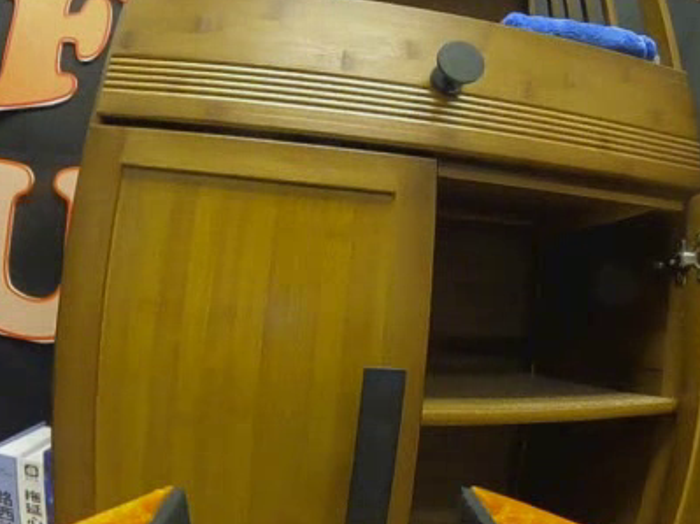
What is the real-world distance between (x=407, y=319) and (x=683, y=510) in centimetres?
34.7

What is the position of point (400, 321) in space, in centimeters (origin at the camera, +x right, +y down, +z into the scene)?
(3.8, 5.1, 41.4)

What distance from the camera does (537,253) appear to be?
776 mm

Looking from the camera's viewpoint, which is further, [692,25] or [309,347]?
[692,25]

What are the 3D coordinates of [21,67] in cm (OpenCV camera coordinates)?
(-53.1, -34.9, 74.4)

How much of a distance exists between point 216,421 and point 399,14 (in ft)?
1.321

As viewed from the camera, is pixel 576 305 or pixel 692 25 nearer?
pixel 576 305

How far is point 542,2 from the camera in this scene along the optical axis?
2.695 feet

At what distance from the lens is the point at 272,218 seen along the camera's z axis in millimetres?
404

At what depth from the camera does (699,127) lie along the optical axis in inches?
18.61

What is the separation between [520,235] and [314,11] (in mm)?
480

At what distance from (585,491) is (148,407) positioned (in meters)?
0.521

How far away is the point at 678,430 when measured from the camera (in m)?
0.445

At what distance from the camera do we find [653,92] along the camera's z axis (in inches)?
18.52

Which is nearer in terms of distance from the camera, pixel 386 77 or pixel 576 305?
pixel 386 77

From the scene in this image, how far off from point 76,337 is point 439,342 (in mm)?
512

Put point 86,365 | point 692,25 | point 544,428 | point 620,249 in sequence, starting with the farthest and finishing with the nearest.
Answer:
1. point 692,25
2. point 544,428
3. point 620,249
4. point 86,365

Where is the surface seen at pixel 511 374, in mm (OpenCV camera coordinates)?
(215, 172, 714)

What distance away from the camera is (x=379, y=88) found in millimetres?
424

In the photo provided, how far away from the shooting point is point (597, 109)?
45.7 centimetres

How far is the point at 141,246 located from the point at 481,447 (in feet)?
2.062

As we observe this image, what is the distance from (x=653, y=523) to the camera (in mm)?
444

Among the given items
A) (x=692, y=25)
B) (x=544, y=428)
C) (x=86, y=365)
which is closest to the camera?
(x=86, y=365)
